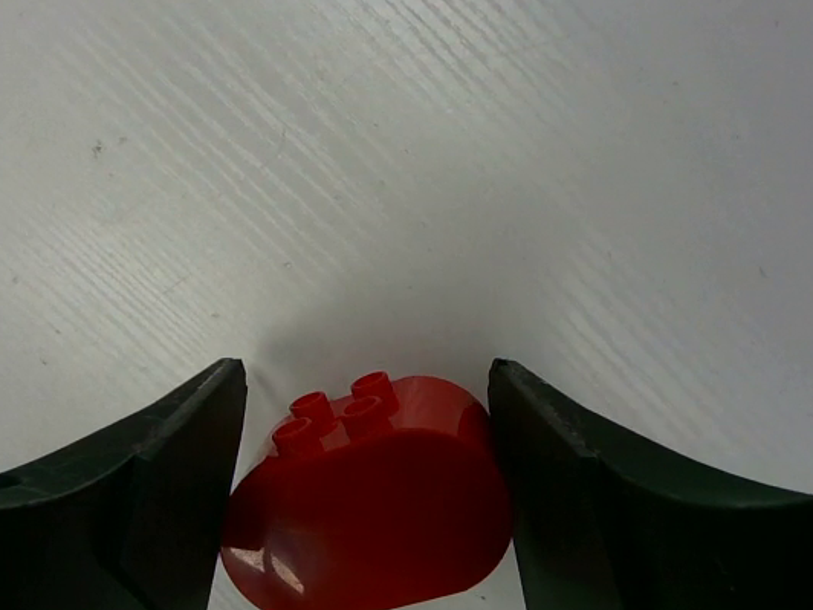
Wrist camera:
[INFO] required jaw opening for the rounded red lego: 0.057 metres.
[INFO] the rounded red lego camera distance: 0.119 metres.
